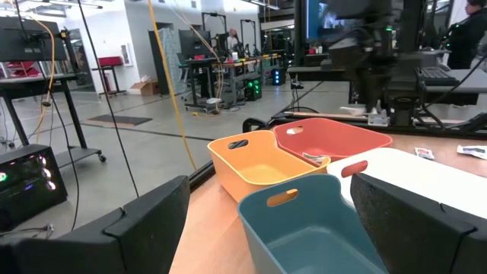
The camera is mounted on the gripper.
Q1. For a robot that picked up the yellow bin near (259, 161), which way would it carry it to reach the white bin near (434, 179), left or right in the frame?
[A] right
[B] left
A1. A

Q2. With the camera as the reference point, is the white bin near (434, 179) closer or farther than the yellow bin near (259, 161)?
[A] farther
[B] closer
A2. B

